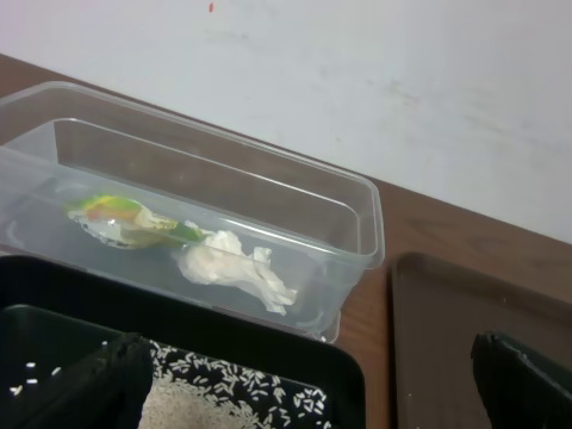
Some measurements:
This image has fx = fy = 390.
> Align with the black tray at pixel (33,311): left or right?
left
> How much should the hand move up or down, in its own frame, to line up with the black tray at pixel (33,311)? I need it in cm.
11.0 centimetres down
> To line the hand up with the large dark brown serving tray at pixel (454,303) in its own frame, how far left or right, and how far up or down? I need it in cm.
15.9 centimetres to the right; 20.2 centimetres down
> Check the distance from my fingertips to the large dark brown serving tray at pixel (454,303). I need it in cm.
approx. 37.2 centimetres
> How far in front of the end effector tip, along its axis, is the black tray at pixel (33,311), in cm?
approx. 14.3 centimetres
